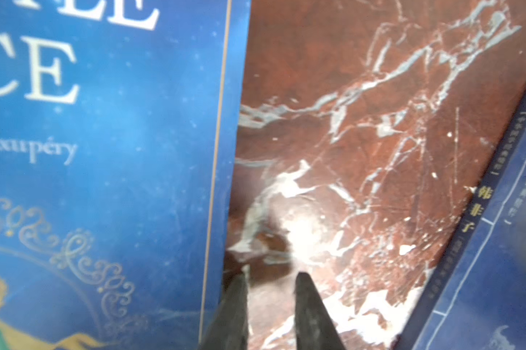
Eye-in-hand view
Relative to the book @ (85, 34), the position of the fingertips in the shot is lower.
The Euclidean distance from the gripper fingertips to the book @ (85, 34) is 10 cm.
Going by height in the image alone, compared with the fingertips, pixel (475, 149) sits higher.
